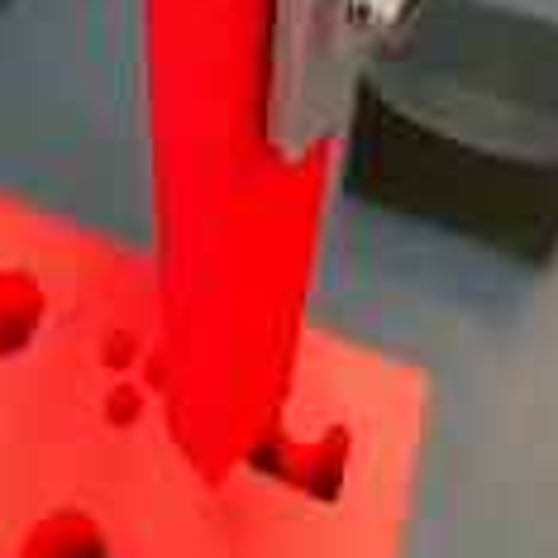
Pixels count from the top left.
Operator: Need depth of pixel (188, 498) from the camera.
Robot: About 30.7 centimetres
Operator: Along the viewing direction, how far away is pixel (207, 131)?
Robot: About 13.9 centimetres
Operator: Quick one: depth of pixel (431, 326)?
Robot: About 40.0 centimetres
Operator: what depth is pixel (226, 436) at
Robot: About 21.6 centimetres
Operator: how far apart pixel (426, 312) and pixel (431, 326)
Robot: About 0.7 centimetres
